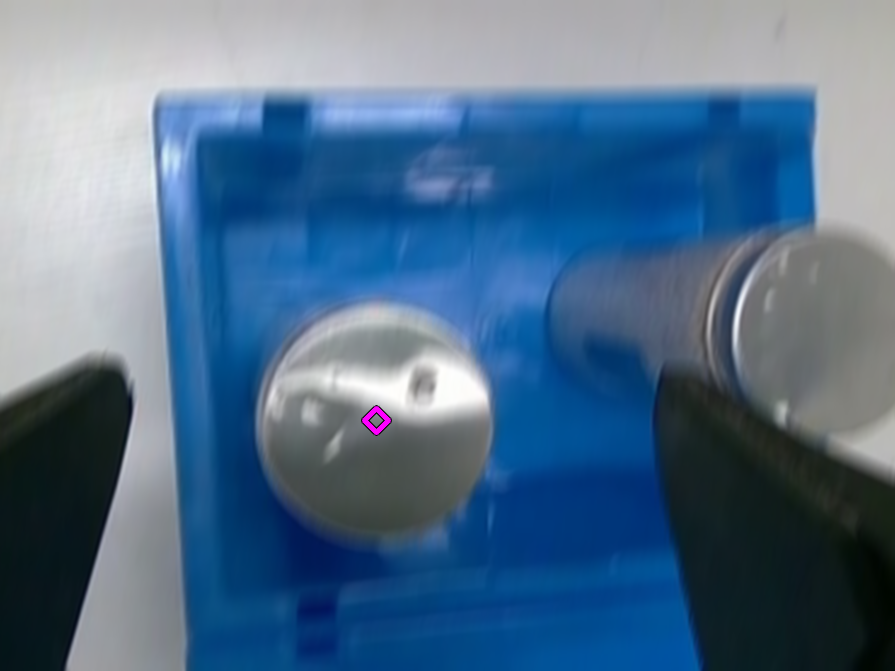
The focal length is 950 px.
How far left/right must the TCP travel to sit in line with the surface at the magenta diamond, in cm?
0.6 to the left
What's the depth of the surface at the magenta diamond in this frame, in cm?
23.2
